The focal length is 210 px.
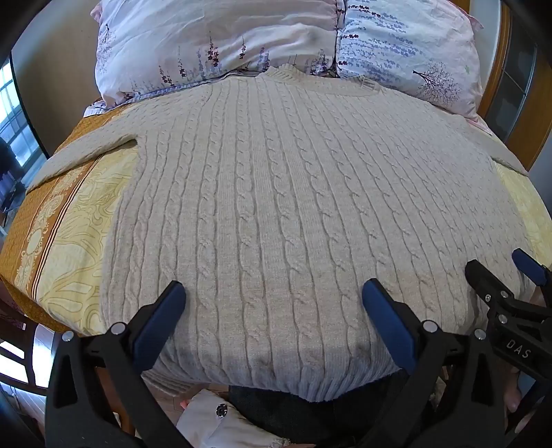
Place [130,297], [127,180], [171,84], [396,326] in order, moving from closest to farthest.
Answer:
[396,326] < [130,297] < [127,180] < [171,84]

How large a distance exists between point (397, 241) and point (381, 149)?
4.34 inches

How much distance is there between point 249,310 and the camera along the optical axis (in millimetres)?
104

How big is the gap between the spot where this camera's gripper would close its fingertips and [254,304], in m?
0.028

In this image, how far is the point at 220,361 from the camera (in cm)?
8.9

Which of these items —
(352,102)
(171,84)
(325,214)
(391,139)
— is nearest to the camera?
(325,214)

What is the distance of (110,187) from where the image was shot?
6.39 inches

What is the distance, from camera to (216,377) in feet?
0.295

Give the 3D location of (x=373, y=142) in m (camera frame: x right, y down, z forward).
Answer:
(0.103, -0.087, 0.193)

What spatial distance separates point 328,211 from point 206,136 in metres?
0.145

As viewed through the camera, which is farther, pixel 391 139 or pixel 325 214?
pixel 391 139

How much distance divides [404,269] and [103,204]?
0.250 m

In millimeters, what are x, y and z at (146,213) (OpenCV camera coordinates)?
(-96, -9, 138)

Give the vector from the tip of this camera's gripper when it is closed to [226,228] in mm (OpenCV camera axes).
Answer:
(-30, -32, 2)

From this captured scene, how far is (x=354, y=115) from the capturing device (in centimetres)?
22.9

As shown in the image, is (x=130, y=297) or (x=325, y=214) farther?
(x=325, y=214)

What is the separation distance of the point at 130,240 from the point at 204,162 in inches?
3.49

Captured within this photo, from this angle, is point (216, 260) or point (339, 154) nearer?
point (216, 260)

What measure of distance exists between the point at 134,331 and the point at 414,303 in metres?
0.144

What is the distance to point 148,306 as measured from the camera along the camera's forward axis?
0.079 m

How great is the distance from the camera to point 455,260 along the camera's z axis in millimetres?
112

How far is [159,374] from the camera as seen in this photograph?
8.9 centimetres

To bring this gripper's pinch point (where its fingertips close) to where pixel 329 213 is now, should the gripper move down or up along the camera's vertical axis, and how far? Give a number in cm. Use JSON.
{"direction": "up", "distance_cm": 4.2}

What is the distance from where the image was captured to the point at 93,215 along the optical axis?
0.142m

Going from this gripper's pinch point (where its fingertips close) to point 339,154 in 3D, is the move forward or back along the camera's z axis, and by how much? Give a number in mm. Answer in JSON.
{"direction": "forward", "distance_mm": 47}

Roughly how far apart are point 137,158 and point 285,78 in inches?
9.99

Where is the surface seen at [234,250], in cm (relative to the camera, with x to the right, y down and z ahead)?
(-2.4, 1.5, 12.4)
